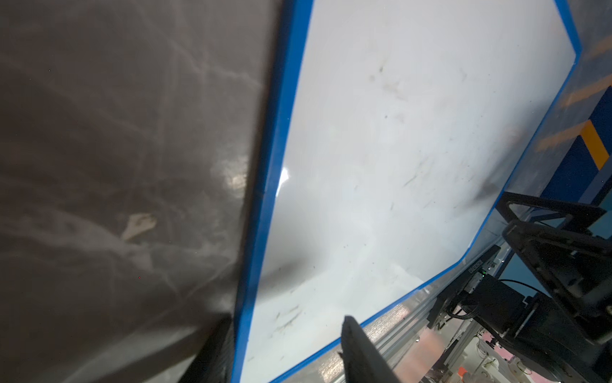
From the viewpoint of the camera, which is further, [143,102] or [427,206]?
[427,206]

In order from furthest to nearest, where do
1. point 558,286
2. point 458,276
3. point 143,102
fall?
point 458,276, point 558,286, point 143,102

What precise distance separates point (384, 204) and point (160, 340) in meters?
0.10

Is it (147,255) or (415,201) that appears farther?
(415,201)

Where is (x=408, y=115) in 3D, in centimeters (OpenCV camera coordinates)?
(4.0, -2.8, 9.8)

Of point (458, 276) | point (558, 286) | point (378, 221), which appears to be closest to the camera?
point (378, 221)

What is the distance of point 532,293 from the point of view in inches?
15.36

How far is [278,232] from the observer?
0.275 ft

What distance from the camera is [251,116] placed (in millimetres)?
60

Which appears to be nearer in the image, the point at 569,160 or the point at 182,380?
the point at 182,380

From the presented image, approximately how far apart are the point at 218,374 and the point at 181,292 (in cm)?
2.6

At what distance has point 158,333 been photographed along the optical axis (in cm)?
7.2

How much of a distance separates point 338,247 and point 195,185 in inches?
2.83

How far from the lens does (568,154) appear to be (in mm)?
500

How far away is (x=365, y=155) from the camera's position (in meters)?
0.09

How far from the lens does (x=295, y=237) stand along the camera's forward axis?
90mm

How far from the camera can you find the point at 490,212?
29.5cm

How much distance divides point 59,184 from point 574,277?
288 mm

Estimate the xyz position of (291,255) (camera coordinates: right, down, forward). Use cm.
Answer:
(-0.6, 2.3, 9.4)

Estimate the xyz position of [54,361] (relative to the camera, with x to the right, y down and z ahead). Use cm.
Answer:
(-6.3, 4.0, 5.6)

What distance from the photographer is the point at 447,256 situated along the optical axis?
26.7 centimetres

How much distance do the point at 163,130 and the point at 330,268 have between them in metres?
0.09

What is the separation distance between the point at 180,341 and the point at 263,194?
5.7 cm
